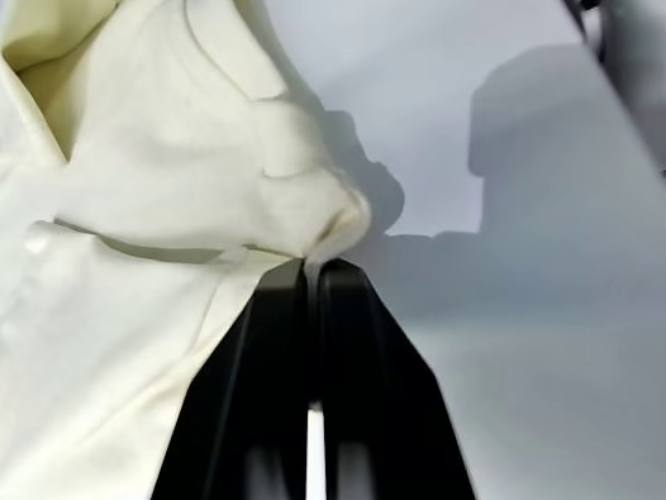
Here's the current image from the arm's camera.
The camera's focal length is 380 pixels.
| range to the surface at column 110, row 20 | 7.4 inches. |
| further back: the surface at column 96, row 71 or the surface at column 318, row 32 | The surface at column 96, row 71. |
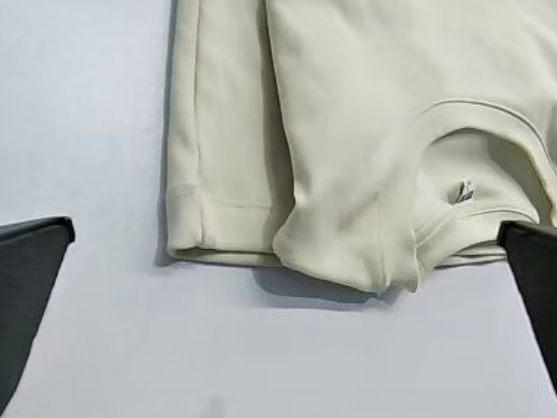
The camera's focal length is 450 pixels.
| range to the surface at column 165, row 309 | 5.6 inches. |
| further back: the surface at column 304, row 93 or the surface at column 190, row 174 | The surface at column 304, row 93. |
